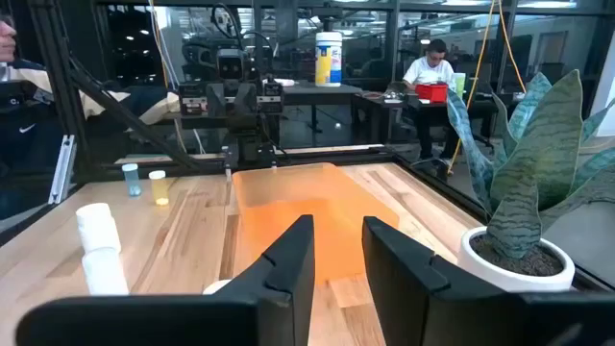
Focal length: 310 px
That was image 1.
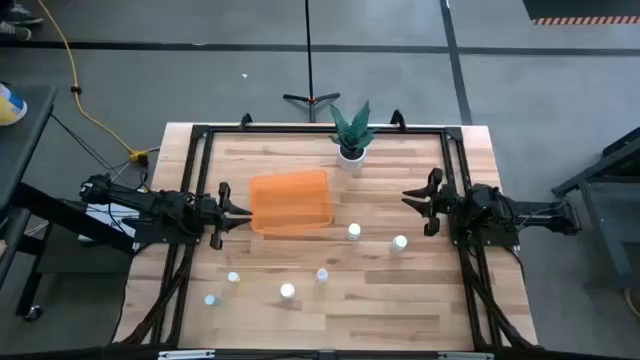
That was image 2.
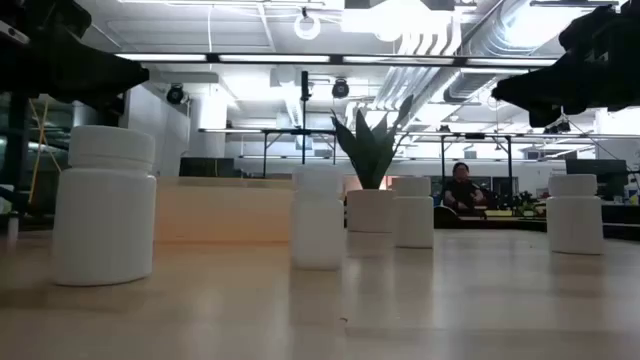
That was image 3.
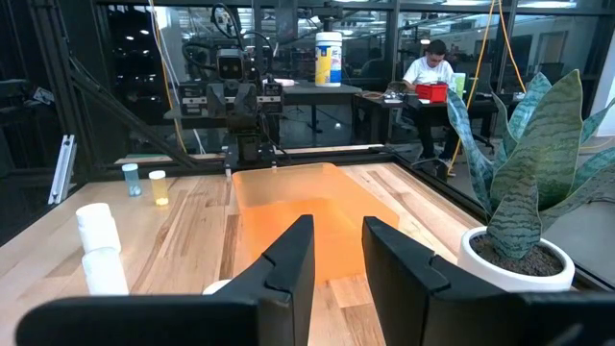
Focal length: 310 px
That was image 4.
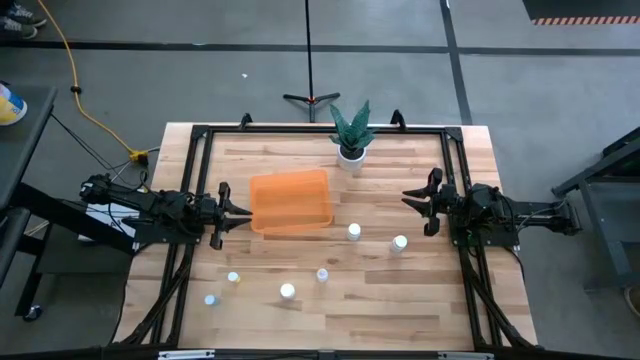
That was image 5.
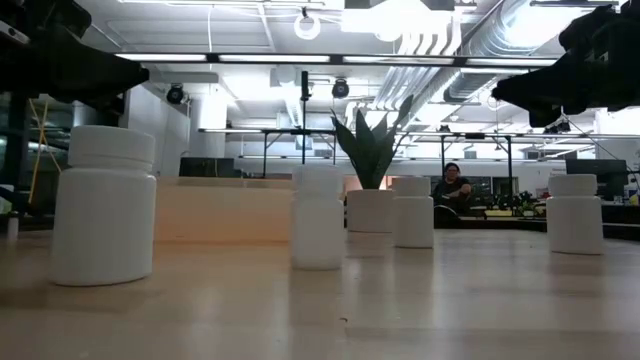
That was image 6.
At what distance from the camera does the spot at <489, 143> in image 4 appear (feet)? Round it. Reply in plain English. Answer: I'd estimate 12 ft.
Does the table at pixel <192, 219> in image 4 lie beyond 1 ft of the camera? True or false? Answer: True
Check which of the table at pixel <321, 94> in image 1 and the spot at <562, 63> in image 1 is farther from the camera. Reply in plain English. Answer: That would be the spot at <562, 63> in image 1.
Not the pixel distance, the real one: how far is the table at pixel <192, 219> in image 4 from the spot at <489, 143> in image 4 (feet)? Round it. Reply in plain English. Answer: It comes to 12 ft.
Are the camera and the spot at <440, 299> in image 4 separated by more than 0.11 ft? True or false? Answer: True
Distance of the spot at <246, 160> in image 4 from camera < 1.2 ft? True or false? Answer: False
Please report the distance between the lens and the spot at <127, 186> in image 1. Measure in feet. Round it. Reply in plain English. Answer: Around 2 ft.
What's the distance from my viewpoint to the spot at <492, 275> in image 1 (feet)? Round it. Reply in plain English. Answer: The spot at <492, 275> in image 1 sits about 1 ft away.
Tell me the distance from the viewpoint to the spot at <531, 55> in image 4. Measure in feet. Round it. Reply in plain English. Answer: Approximately 12 ft.
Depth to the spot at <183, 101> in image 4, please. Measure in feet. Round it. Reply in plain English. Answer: I'd say 2 ft.
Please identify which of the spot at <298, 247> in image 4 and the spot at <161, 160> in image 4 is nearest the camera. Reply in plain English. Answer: I'd say the spot at <298, 247> in image 4.
